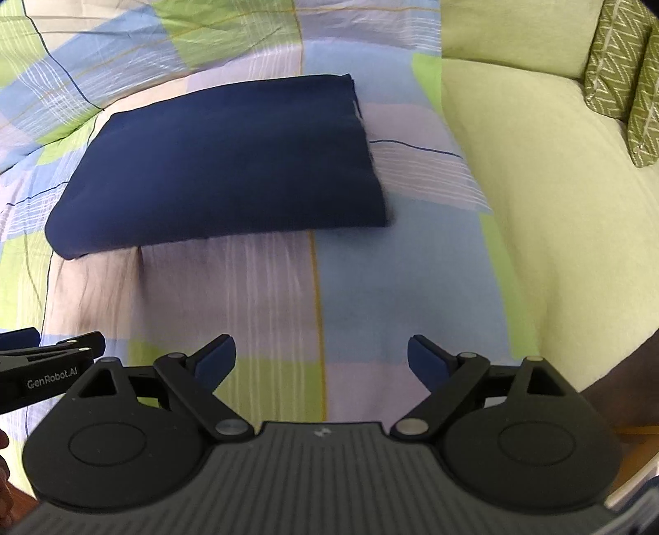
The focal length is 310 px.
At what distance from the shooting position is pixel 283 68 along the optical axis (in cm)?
33.5

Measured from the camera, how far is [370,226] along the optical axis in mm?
246

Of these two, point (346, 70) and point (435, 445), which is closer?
point (435, 445)

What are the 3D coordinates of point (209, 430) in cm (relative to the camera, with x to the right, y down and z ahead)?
(-2.7, 3.4, 5.7)

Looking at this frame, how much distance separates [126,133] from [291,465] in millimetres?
430

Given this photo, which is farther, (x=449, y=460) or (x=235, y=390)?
(x=235, y=390)

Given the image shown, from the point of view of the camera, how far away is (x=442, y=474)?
4.5 cm

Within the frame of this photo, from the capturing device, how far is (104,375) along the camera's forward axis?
71mm

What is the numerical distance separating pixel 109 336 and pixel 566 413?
31.4 centimetres

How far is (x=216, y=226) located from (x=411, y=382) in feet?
0.647

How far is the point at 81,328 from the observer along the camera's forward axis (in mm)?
229

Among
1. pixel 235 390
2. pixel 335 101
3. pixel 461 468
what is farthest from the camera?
pixel 335 101

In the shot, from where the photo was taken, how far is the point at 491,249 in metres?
0.241

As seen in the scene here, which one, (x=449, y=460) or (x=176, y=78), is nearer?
(x=449, y=460)

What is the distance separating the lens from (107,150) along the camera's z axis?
0.976 ft

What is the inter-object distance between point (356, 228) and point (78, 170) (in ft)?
1.269

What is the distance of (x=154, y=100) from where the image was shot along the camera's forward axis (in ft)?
1.146

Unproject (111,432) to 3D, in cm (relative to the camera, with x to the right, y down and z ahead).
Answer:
(-4.9, 3.5, 4.8)

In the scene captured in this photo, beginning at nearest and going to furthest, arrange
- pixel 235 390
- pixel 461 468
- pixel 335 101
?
pixel 461 468 < pixel 235 390 < pixel 335 101

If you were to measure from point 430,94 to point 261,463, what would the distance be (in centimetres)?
38.5

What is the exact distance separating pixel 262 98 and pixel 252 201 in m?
0.153

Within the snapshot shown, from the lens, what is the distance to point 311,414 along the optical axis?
0.201 m

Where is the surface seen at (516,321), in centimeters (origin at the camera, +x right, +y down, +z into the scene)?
(15.4, 3.8, 22.0)
